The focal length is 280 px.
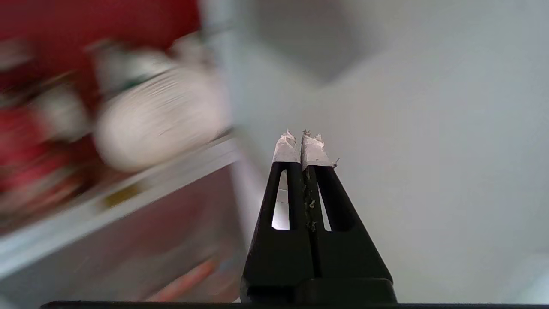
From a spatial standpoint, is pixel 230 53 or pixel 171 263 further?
pixel 171 263

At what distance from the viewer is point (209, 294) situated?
0.95m

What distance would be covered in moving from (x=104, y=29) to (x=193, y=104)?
222mm

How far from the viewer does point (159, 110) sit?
578 mm

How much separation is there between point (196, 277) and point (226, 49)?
0.70m

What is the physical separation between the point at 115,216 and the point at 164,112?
248 millimetres

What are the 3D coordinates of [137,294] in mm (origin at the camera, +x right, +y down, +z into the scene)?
(-369, 378, 743)

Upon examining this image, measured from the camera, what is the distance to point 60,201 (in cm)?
54.0

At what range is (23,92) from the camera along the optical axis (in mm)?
483

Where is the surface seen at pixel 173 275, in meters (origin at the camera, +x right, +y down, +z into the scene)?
(-0.290, 0.347, 0.795)

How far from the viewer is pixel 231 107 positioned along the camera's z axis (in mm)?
660

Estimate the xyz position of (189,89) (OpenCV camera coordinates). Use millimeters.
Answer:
(-182, -141, 594)

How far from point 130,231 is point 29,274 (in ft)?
0.61

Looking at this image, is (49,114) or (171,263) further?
(171,263)

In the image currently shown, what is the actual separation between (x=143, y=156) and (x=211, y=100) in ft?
0.62

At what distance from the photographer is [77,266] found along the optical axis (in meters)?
0.59

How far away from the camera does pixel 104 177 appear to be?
0.60 meters

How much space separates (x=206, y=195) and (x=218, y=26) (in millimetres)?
418

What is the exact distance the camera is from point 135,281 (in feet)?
2.35

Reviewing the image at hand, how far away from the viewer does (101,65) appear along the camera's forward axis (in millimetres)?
561
